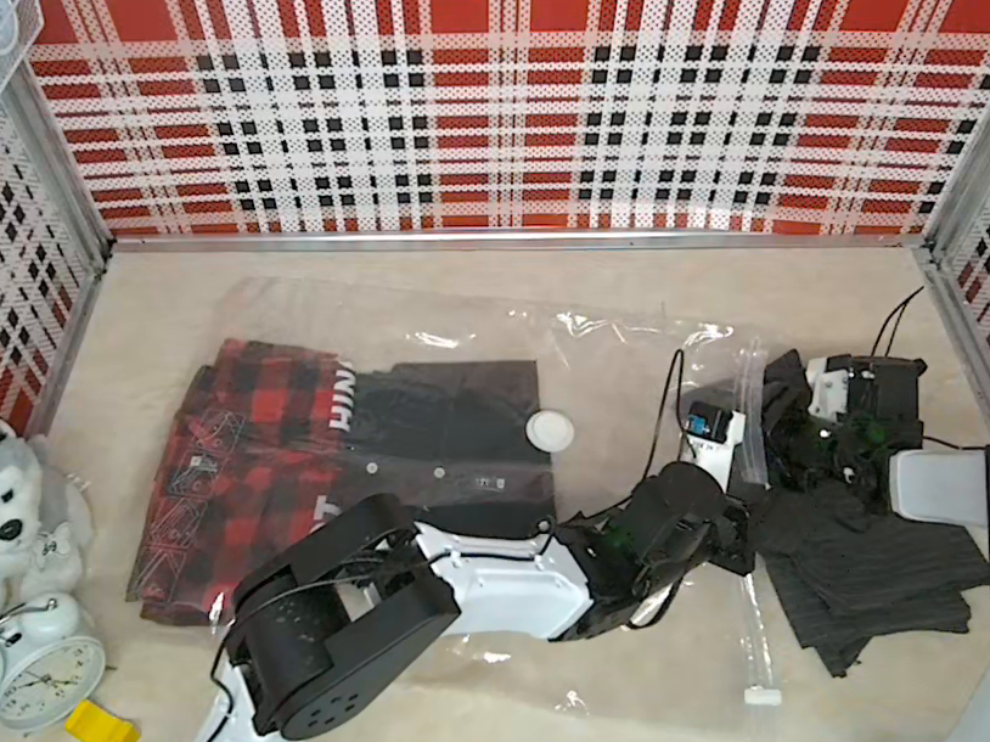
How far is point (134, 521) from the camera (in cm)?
95.7
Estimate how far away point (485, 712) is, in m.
0.837
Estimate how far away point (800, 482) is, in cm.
89.8
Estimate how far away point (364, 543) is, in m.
0.536
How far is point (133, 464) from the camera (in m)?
1.010
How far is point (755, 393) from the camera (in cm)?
94.1
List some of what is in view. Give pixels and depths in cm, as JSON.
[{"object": "yellow small block", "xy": [117, 737], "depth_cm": 80.8}, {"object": "grey white husky plush", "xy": [1, 524], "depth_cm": 78.5}]
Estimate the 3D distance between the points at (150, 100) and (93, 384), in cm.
36.2
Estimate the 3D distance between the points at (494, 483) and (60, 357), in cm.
62.1
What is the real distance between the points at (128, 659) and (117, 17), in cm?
69.2
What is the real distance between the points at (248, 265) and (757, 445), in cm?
71.9
